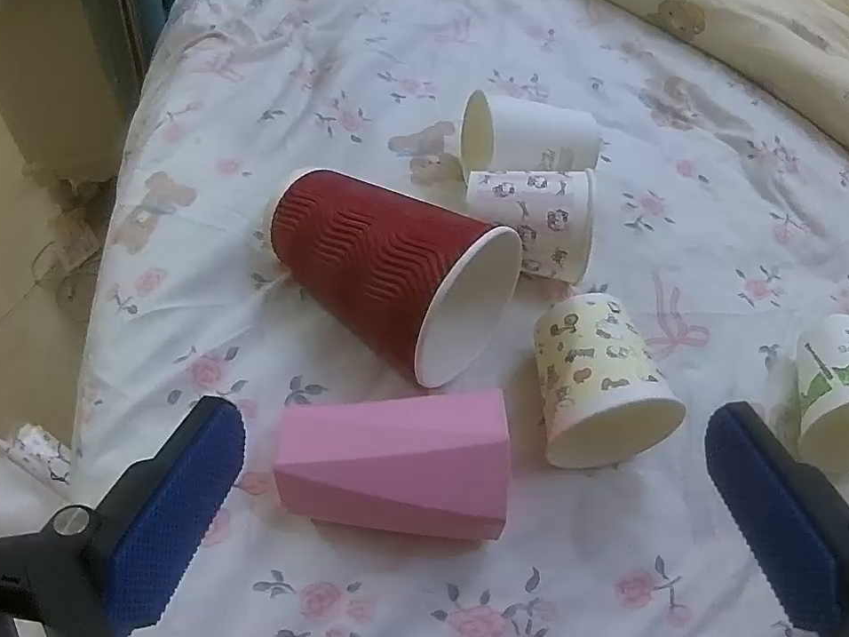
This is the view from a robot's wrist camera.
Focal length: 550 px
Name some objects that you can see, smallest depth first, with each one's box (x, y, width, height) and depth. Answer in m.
pink cup: [274, 389, 236, 150], 0.199 m
plain white paper cup: [535, 292, 151, 176], 0.224 m
red paper cup: [269, 170, 253, 217], 0.232 m
plain white paper cup: [414, 227, 107, 161], 0.283 m
plain white paper cup: [466, 171, 129, 112], 0.295 m
plain white paper cup: [460, 91, 141, 80], 0.331 m

